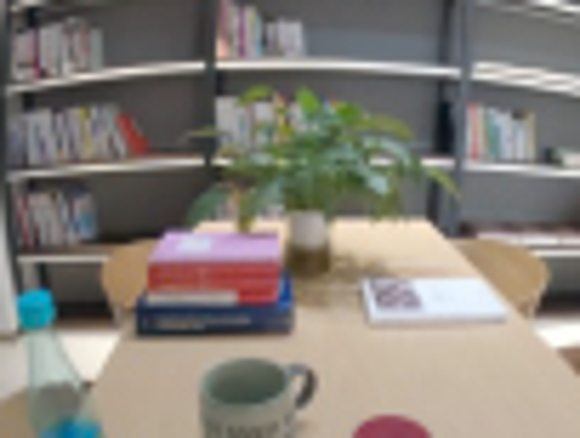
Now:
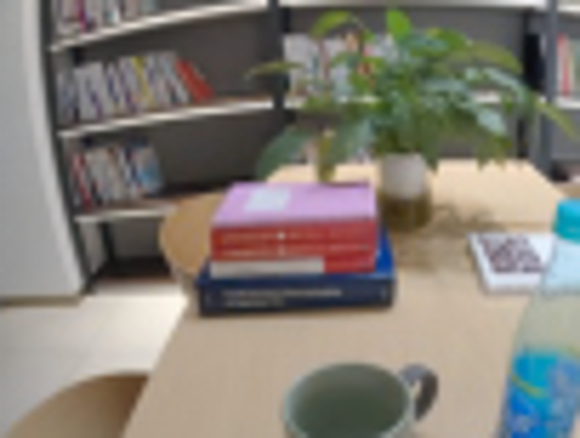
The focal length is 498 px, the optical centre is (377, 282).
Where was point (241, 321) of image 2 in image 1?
[170, 342]
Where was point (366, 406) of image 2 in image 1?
[258, 386]
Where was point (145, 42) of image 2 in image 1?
[90, 94]
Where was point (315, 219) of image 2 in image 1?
[231, 259]
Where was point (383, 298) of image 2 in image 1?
[285, 327]
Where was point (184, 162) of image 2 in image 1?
[119, 212]
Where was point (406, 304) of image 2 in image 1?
[303, 332]
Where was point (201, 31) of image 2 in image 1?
[143, 88]
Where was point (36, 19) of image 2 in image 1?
out of view
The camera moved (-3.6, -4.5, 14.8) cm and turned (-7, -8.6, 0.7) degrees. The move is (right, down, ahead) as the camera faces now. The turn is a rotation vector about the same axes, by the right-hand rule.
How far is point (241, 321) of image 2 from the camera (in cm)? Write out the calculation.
Match in image 1: (170, 342)
Lens distortion: too large to triangulate
Depth ≈ 61.4 cm
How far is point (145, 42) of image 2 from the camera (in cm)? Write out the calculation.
Match in image 1: (90, 94)
Lens distortion: too large to triangulate
Depth ≈ 192.3 cm
